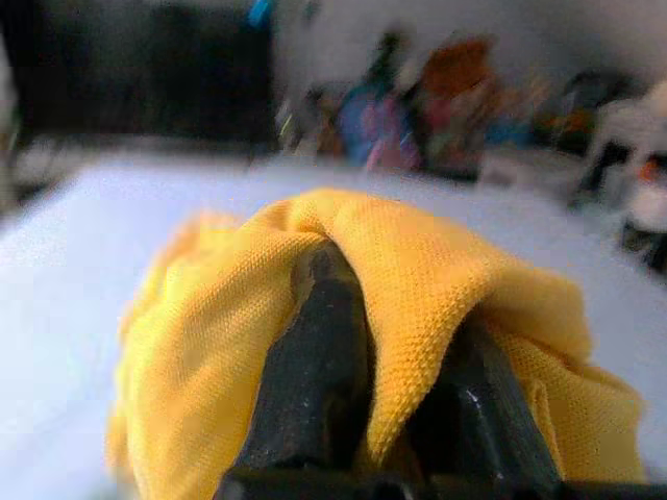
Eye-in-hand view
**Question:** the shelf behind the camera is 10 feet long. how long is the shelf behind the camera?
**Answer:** the shelf behind the camera is 10 feet long.

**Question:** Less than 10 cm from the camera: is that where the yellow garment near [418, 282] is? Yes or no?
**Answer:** yes

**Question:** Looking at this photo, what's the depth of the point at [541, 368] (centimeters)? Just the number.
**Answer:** 7.8

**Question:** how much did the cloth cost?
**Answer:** can't tell from the photo

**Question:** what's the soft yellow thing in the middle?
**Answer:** a piece of knit fabric

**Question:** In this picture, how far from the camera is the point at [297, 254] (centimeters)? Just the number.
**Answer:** 9.8

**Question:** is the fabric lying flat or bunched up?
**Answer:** it's bunched up and draped around the dark gripper fingers.

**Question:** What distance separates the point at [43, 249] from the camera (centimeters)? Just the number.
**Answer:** 46.7

